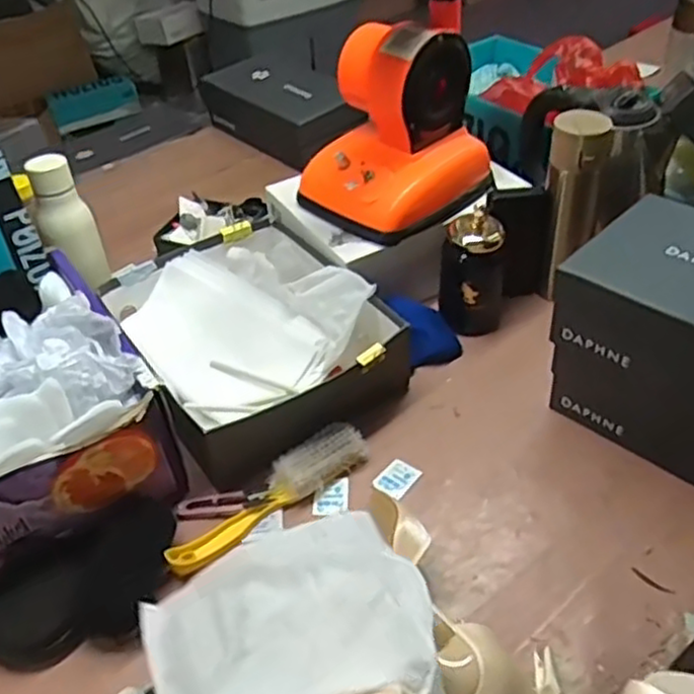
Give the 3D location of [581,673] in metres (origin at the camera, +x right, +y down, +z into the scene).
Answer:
(0.193, 0.269, 0.601)

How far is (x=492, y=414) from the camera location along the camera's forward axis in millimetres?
819

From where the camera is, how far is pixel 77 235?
878 mm

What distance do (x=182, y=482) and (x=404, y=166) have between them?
44.7cm

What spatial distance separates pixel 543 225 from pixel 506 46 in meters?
0.540

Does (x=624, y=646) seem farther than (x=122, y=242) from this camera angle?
No

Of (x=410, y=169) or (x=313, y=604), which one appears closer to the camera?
(x=313, y=604)

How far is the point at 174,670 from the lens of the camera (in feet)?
1.639

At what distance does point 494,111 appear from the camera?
1.090 m

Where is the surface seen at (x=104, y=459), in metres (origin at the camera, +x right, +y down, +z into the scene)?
(-0.225, 0.105, 0.683)

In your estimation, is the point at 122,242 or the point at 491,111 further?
the point at 122,242

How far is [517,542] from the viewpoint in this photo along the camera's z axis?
2.289 feet

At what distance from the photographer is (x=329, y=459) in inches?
29.62

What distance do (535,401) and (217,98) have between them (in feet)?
2.847

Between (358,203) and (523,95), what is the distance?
0.355m

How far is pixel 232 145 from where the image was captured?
1.385 meters

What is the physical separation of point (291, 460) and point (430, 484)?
147 millimetres

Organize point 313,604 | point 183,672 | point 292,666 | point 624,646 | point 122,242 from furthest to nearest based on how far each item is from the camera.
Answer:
point 122,242 > point 624,646 > point 183,672 > point 313,604 > point 292,666

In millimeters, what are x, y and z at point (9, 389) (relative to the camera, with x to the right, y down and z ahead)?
(-312, 39, 681)

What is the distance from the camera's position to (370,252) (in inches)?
34.98

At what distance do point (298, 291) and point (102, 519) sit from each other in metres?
0.350

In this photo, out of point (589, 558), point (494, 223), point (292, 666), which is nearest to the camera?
point (292, 666)

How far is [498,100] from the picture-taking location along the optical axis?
1088 millimetres
